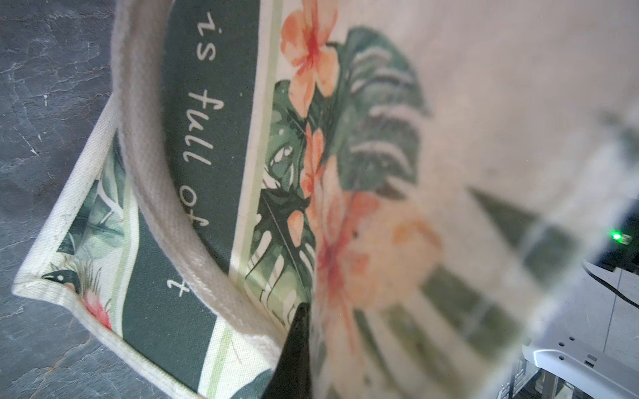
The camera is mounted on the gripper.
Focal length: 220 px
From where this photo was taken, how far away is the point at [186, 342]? 161 millimetres
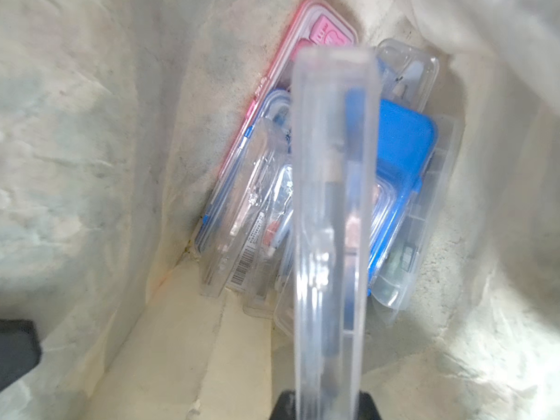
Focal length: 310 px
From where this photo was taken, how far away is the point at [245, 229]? 264 millimetres
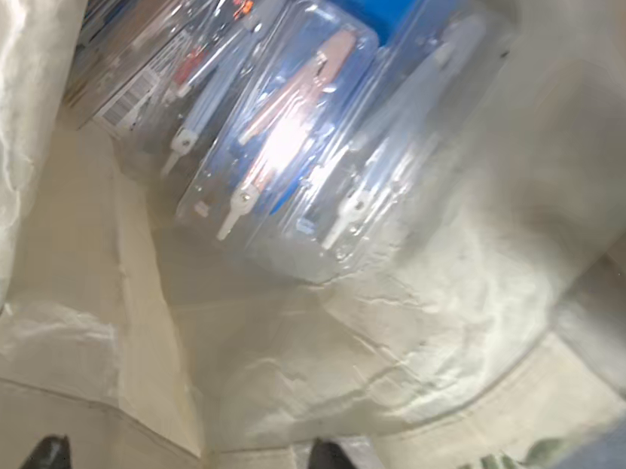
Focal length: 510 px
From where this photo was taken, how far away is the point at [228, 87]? 267 millimetres
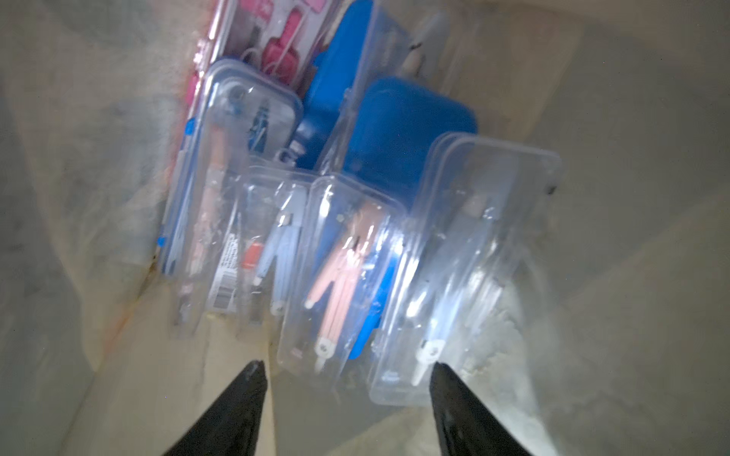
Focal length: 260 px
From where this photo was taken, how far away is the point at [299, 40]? 153 millimetres
